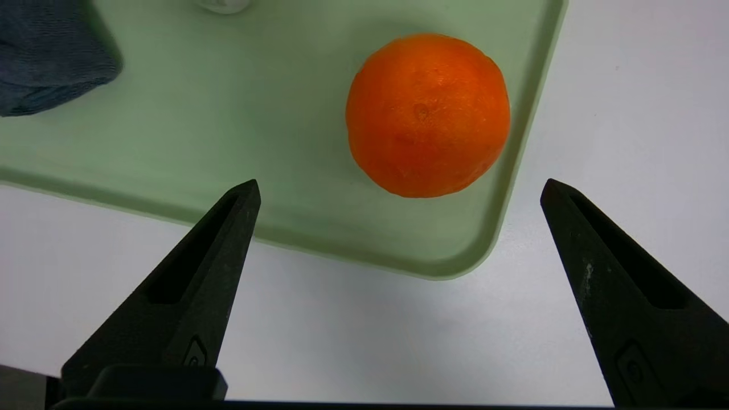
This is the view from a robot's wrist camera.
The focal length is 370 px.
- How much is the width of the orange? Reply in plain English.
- I'd put it at 6.8 centimetres.
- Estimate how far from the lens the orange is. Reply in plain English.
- The depth is 13.9 centimetres.
